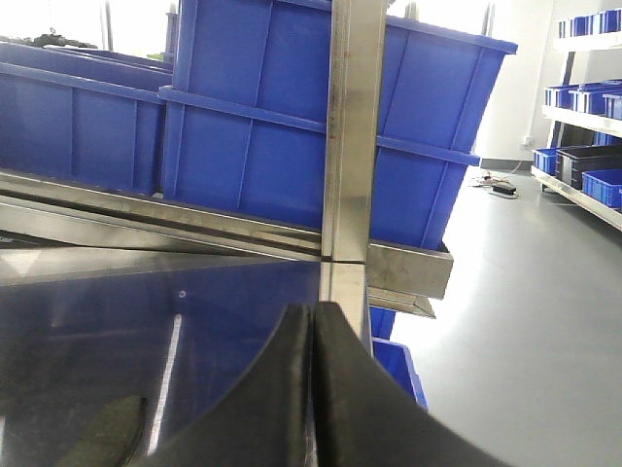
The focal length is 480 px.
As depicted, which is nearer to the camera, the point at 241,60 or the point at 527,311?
the point at 241,60

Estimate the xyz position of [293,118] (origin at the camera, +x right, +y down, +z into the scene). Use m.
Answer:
(-0.025, -0.144, 0.684)

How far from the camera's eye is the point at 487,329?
2.259m

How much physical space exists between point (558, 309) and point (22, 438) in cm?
259.3

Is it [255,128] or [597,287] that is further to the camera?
[597,287]

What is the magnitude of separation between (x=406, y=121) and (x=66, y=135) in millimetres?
534

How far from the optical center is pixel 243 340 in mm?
457

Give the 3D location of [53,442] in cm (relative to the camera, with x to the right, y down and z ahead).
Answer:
(-17.5, 15.2, 32.9)

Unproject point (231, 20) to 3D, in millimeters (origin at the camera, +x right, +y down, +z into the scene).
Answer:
(-109, -275, 666)

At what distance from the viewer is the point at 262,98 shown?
697 millimetres

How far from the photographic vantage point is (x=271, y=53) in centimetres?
67.6

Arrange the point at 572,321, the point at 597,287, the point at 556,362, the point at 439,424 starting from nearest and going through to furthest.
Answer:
the point at 439,424 < the point at 556,362 < the point at 572,321 < the point at 597,287

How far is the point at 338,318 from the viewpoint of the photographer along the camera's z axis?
0.111 metres

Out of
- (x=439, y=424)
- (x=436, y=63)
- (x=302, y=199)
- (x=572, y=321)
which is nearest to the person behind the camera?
(x=439, y=424)

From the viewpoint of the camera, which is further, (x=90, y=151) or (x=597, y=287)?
(x=597, y=287)

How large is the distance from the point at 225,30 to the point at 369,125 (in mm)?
250

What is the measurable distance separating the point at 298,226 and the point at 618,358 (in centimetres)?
200.3

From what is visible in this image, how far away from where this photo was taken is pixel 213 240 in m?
0.687

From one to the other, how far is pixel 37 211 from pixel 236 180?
10.93 inches

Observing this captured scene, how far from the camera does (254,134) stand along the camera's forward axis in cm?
71.0

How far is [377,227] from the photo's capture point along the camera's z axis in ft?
2.447

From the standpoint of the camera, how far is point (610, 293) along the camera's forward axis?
263.9 centimetres

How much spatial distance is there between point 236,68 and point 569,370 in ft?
6.382
